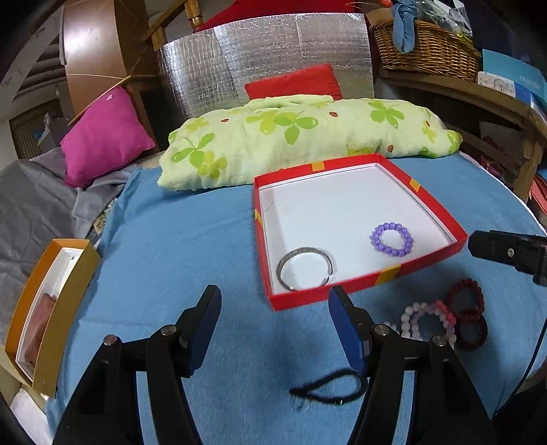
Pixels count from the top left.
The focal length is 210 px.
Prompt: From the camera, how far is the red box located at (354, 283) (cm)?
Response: Somewhere near 19.3 centimeters.

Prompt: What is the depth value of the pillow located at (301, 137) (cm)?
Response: 38.7 centimeters or so.

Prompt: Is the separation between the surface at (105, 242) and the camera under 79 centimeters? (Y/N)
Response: Y

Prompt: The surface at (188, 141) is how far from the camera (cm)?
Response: Looks like 42.5 centimeters.

